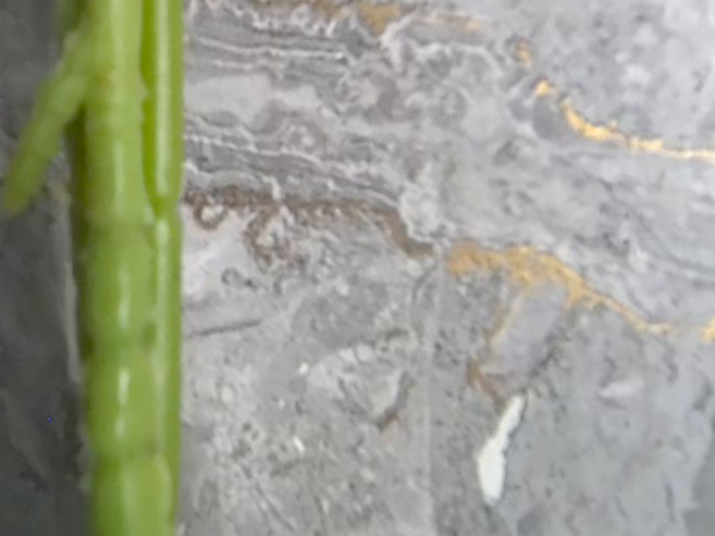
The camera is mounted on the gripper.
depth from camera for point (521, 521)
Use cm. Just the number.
11.9
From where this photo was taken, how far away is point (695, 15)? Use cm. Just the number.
9.8
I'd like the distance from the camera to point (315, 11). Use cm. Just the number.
9.4
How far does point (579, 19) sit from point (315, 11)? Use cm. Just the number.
3.2
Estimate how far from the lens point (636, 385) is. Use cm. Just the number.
11.3
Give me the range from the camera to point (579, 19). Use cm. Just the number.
9.7
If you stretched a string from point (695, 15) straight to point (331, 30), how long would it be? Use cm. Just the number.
4.2
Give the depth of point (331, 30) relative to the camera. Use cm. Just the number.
9.5
